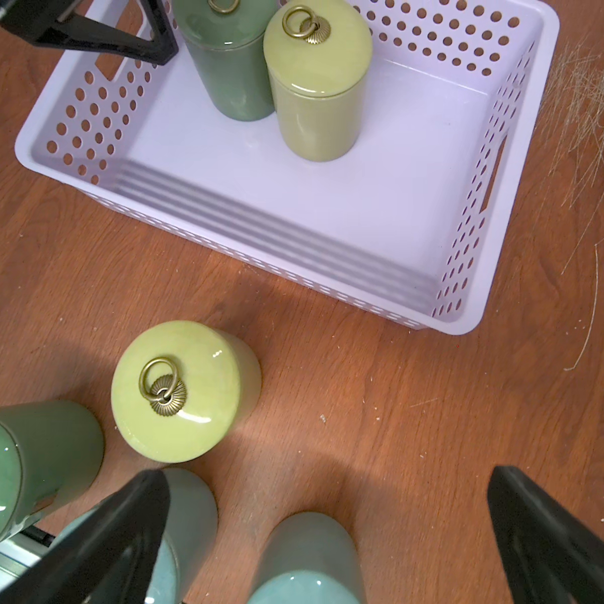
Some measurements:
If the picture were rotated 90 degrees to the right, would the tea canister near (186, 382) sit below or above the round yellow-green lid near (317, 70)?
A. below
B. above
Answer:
B
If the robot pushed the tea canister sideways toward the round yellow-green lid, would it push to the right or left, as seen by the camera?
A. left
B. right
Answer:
B
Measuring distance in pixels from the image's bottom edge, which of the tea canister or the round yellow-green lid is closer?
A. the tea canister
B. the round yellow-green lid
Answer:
A
